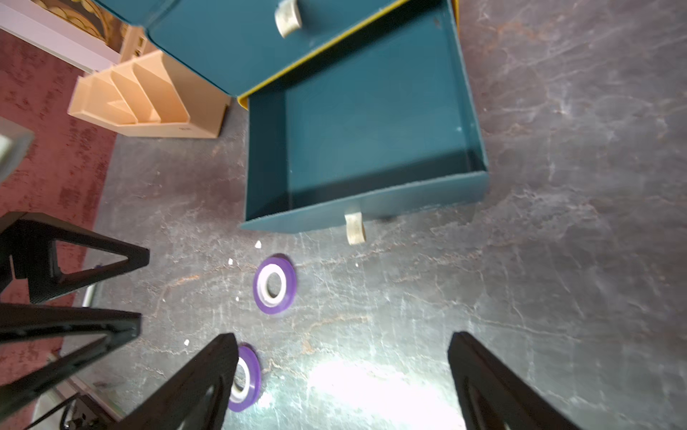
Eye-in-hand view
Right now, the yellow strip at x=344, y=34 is 0.187 metres from the gripper tips.
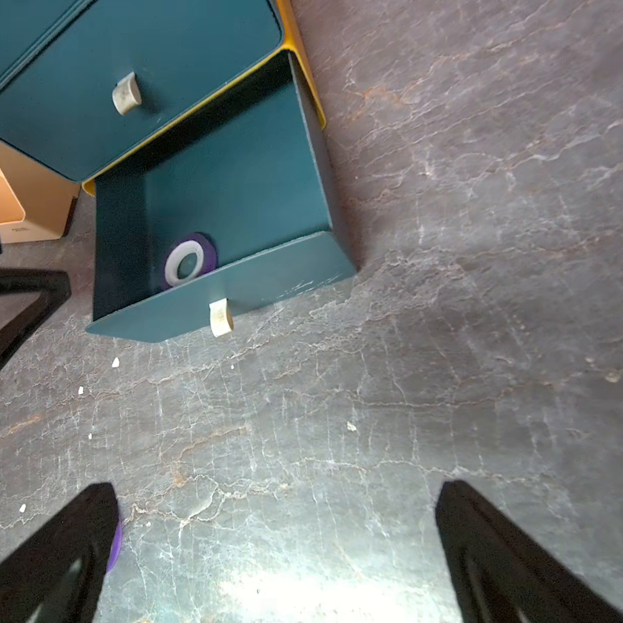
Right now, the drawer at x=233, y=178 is 0.256 metres from the gripper tips.
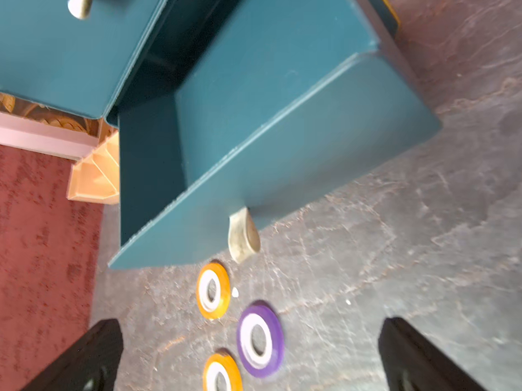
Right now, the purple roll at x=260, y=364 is 0.181 metres from the gripper tips.
